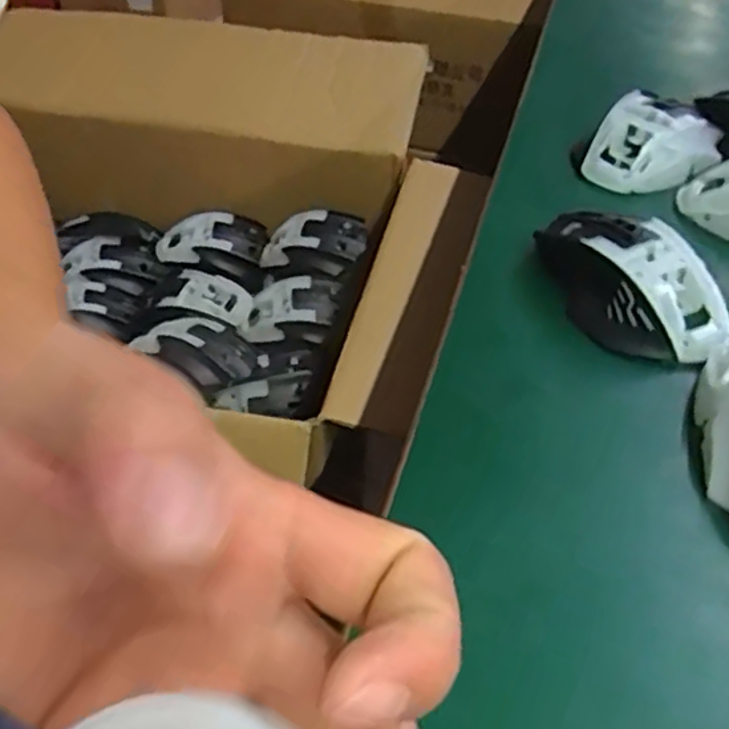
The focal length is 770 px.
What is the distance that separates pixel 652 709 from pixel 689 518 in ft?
0.25

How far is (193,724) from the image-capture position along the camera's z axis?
11.2 centimetres

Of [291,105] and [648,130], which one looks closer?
[648,130]

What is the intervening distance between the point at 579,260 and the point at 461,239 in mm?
294

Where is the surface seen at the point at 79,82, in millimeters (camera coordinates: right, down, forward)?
(-375, -372, 1019)

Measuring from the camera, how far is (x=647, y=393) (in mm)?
357

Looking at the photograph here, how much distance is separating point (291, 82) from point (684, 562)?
75.4cm

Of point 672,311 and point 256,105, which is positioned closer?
point 672,311

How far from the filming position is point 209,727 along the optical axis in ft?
0.37

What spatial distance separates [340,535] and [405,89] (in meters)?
0.76

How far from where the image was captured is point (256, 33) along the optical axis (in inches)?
35.28

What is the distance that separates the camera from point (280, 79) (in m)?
0.90

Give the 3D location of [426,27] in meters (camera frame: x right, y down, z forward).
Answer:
(0.085, -0.455, 1.015)

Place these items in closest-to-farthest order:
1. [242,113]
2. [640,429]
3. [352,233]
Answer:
1. [640,429]
2. [352,233]
3. [242,113]

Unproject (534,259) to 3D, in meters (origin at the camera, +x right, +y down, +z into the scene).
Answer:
(0.093, -0.058, 0.412)

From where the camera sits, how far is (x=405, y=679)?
0.14m

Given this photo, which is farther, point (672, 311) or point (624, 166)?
point (624, 166)

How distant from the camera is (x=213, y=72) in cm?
94.1

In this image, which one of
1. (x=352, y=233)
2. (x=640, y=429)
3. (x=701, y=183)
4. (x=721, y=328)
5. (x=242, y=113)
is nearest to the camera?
(x=640, y=429)

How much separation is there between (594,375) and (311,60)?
63.2 centimetres

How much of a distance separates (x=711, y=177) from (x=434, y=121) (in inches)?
28.27

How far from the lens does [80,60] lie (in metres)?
1.01

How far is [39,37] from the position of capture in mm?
1013
